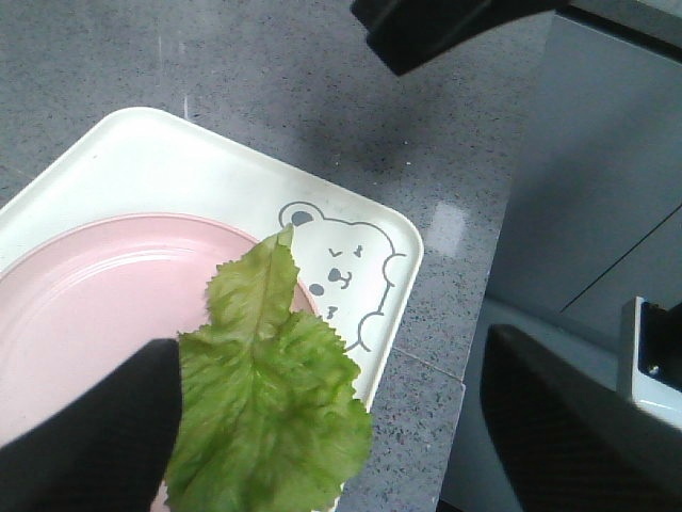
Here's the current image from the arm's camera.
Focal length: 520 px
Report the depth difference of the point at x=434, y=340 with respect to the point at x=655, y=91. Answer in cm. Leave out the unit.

-47.7

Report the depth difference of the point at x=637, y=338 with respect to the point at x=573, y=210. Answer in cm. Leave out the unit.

-65.5

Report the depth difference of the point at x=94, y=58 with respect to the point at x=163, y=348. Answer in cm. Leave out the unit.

34.8

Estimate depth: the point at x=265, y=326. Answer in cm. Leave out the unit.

30.0

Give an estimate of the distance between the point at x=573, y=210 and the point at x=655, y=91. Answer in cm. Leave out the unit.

28.8

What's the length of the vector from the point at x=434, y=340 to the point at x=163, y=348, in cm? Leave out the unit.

27.6

